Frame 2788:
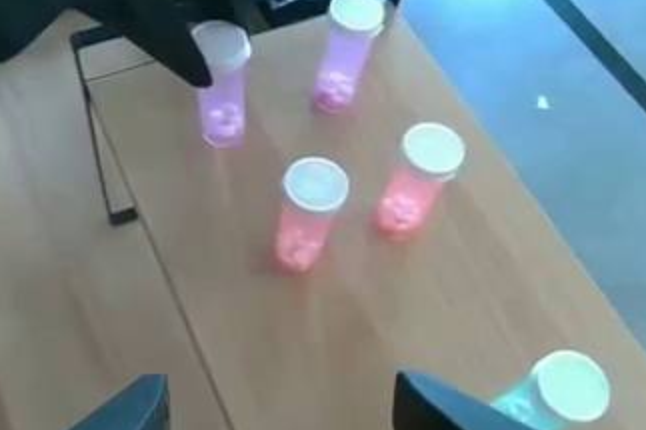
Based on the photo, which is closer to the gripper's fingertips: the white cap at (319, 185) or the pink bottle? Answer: white cap
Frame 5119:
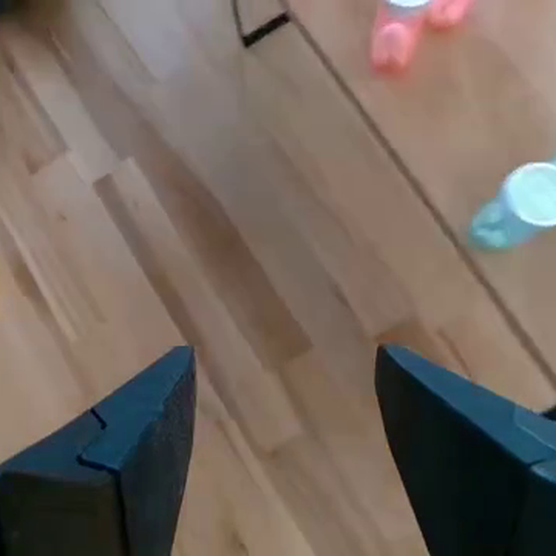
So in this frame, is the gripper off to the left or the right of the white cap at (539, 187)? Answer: left
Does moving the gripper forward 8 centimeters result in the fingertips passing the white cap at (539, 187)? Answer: no
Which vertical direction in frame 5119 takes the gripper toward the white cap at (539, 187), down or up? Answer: up
